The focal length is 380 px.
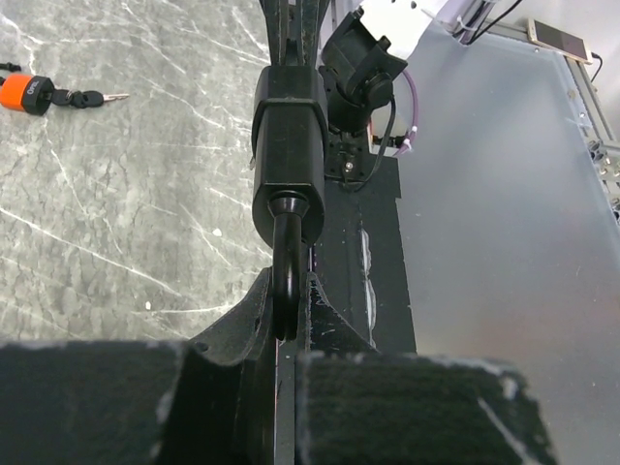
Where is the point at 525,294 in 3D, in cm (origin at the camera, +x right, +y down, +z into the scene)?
(28.5, 7.9, 49.5)

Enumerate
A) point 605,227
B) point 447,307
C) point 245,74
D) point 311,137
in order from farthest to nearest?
point 605,227 > point 245,74 > point 447,307 > point 311,137

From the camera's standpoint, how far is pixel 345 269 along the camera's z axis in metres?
0.448

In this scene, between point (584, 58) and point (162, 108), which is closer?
point (162, 108)

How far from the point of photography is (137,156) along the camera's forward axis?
17.57 inches

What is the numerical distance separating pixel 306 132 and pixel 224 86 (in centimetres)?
45.0

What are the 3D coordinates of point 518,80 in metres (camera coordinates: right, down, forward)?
(0.388, -0.285, 0.693)

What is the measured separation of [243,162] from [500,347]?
0.387 metres

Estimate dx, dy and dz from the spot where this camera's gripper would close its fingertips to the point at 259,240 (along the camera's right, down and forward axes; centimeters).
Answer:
(-5.1, -1.1, 29.0)

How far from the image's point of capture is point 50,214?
1.296ft

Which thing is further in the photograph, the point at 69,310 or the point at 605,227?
the point at 605,227

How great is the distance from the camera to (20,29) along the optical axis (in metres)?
0.481

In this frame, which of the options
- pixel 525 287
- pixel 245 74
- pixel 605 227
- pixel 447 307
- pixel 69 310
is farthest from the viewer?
pixel 605 227

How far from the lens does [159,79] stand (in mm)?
500

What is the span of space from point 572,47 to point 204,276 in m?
0.879

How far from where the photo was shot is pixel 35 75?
0.458 metres

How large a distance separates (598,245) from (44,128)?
2.519 feet

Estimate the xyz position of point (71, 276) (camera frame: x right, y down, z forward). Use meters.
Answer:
(-0.237, 0.042, 0.375)

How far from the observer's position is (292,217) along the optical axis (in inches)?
4.58

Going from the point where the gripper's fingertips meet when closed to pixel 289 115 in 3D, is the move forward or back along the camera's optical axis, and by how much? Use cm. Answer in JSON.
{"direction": "back", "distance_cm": 2.6}

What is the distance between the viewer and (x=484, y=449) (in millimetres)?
29

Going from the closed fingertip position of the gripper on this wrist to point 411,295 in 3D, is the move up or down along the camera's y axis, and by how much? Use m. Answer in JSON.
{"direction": "down", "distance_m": 0.055}

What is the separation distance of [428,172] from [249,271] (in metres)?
0.295

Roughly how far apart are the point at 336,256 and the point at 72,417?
16.75 inches

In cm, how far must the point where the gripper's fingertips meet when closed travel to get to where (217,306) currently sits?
27.0

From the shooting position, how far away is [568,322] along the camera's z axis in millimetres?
494

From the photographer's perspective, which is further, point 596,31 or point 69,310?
point 596,31
